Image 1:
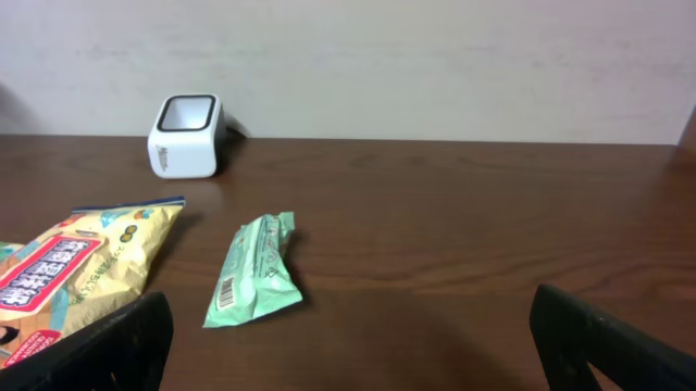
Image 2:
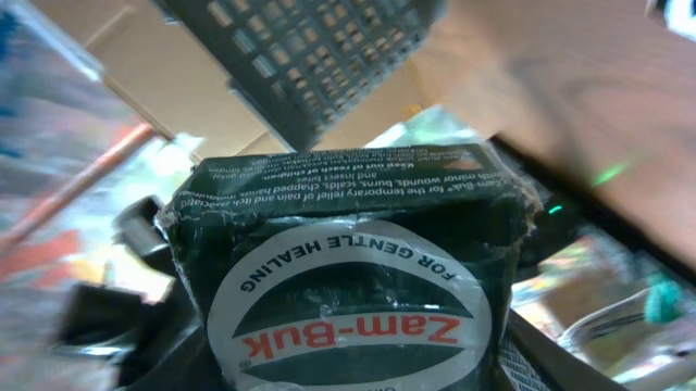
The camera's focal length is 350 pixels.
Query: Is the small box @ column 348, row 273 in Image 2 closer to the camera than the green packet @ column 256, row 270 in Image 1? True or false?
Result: True.
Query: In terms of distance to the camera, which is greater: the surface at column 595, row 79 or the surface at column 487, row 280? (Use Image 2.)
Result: The surface at column 595, row 79.
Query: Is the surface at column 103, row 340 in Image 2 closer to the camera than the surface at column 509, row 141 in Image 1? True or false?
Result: True.
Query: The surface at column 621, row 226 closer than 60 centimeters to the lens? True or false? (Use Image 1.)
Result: True.
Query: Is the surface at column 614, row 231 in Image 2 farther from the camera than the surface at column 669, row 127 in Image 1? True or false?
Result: False.
